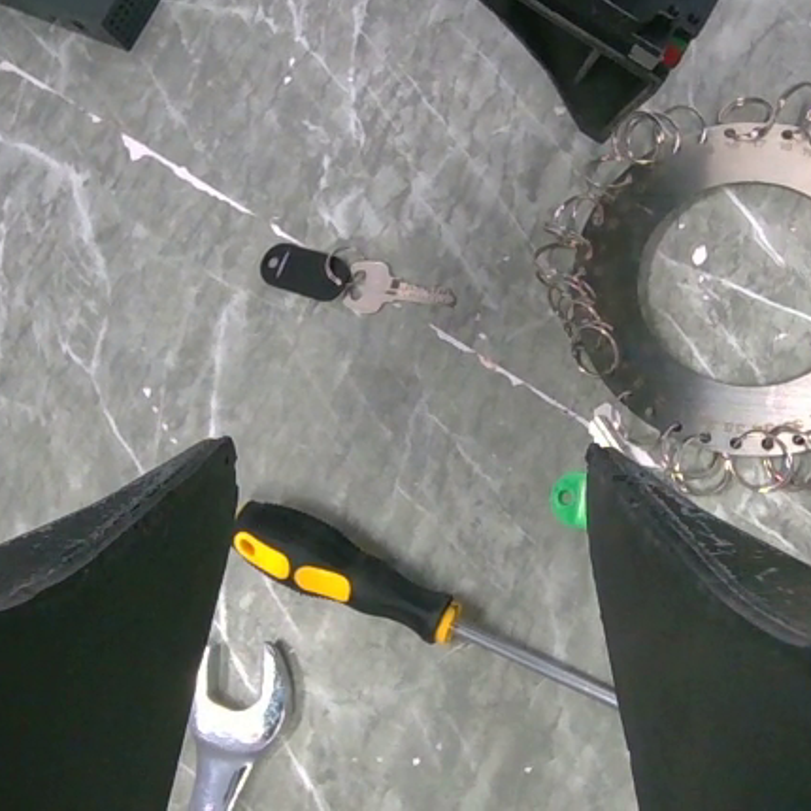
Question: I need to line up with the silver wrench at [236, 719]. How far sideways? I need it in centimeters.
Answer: About 7.9cm left.

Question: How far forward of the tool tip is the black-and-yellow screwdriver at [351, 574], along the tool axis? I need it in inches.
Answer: Close to 2.3in.

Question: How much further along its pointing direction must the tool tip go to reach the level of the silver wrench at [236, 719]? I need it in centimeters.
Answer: Looks like 1.6cm.

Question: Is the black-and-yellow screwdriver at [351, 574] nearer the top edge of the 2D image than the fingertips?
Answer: No.

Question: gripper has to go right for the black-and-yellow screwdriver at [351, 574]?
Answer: no

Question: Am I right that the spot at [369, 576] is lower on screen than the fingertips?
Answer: Yes.

